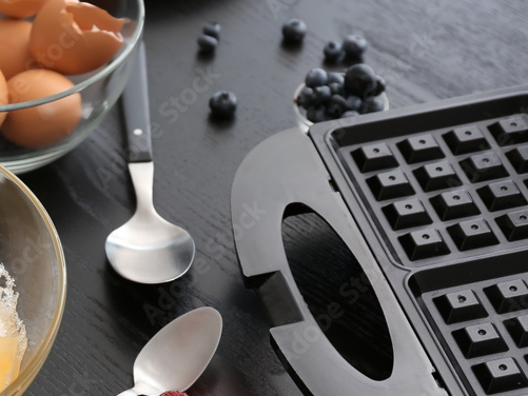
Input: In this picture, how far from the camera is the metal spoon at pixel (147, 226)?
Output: It's roughly 0.693 metres from the lens.
